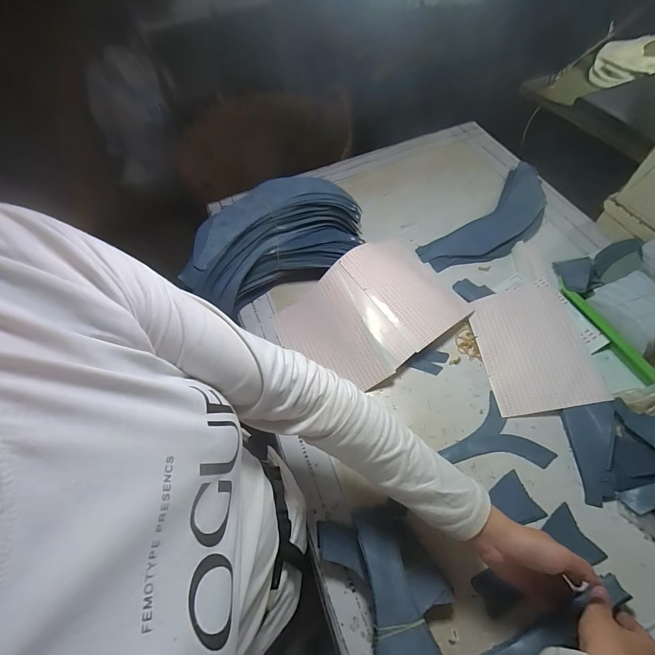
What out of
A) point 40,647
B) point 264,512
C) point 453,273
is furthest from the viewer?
point 453,273

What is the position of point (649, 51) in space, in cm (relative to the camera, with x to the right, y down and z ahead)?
(80.9, -69.5, 86.4)

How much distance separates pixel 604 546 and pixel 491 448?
0.522 feet

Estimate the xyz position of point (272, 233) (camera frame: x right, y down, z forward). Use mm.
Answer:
(-94, -159, 584)

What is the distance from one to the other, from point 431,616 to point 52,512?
43.4cm

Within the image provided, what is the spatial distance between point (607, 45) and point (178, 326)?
4.125ft

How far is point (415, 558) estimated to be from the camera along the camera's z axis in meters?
0.409

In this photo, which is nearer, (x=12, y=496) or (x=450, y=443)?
(x=12, y=496)

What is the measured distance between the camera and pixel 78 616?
14.4 cm

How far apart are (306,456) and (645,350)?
508 millimetres

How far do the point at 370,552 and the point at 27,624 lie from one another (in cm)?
33.6

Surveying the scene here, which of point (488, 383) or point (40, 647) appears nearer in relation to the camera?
point (40, 647)

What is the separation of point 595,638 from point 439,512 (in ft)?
0.534

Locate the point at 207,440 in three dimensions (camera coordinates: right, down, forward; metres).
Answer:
(-0.080, 0.076, 0.231)

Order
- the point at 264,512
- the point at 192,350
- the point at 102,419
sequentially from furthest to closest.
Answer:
the point at 264,512 > the point at 192,350 > the point at 102,419

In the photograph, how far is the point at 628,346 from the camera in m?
0.512

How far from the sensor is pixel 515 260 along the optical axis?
2.133 ft

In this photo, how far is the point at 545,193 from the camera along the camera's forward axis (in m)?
0.728

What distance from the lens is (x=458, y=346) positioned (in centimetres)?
57.3

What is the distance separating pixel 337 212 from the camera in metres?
0.601

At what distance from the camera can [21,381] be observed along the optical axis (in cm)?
15.8

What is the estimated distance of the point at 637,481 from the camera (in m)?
0.440

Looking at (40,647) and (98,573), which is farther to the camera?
(98,573)
